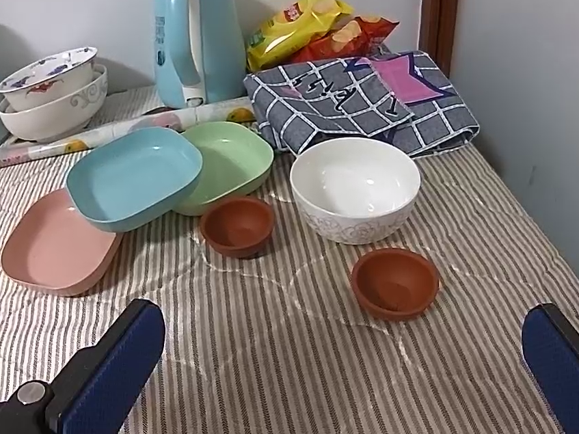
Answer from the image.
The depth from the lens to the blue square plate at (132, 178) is 41.5 cm.
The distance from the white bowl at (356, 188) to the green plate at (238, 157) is 15.8 cm.
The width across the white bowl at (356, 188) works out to 11.7 cm.
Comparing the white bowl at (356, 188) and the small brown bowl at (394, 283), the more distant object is the white bowl.
